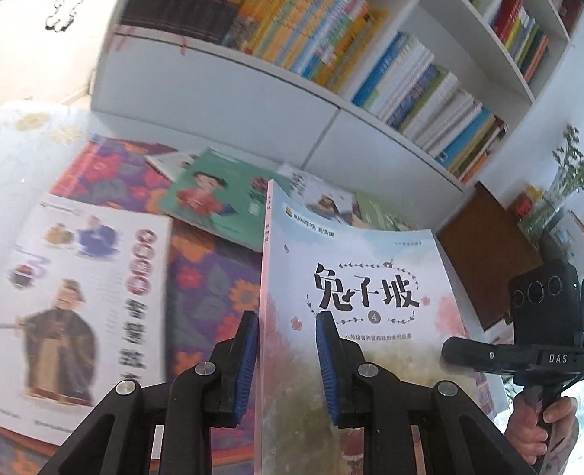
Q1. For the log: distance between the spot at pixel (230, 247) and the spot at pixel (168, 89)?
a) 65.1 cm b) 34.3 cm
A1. b

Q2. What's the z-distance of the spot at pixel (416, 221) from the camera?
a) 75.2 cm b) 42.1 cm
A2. a

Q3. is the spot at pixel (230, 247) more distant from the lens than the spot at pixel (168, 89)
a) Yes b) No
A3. b

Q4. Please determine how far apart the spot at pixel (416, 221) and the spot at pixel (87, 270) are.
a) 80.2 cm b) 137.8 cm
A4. a

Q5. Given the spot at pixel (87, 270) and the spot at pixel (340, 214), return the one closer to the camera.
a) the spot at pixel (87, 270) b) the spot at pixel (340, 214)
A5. a

